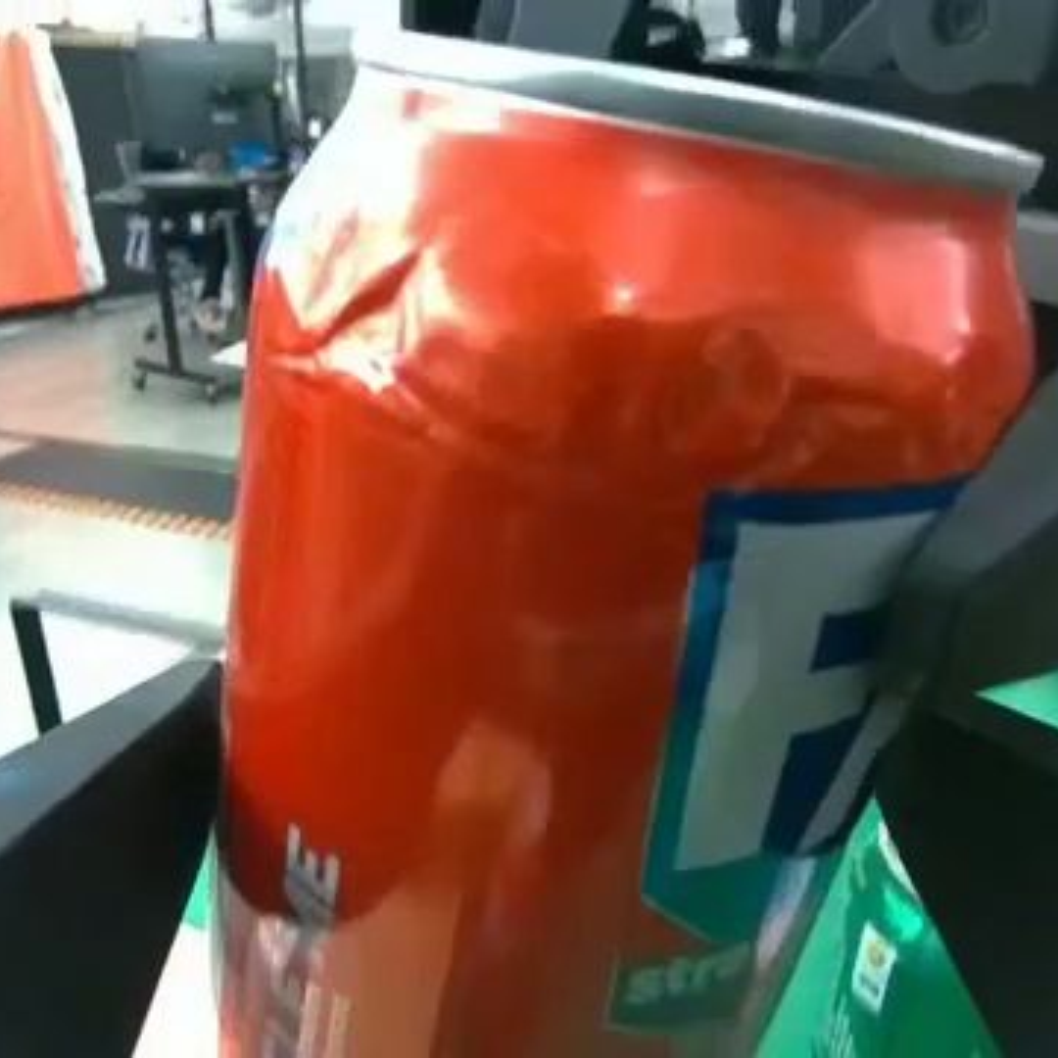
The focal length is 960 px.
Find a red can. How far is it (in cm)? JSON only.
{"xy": [645, 351], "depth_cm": 5.9}
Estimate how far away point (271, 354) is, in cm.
7.4
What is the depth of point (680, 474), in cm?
6.0
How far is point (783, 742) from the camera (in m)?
0.069
